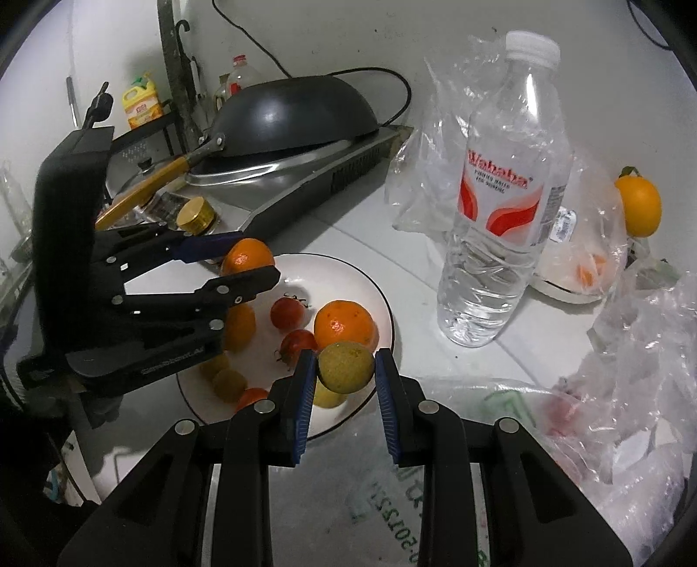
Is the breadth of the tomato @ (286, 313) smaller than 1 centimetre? Nope.
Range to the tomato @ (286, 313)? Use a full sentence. The tomato @ (286, 313) sits 210 millimetres from the camera.
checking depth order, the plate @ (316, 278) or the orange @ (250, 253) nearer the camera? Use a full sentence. Checking the plate @ (316, 278) against the orange @ (250, 253), the one with less depth is the orange.
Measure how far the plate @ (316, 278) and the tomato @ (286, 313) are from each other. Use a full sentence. The estimated distance from the tomato @ (286, 313) to the plate @ (316, 278) is 53 millimetres.
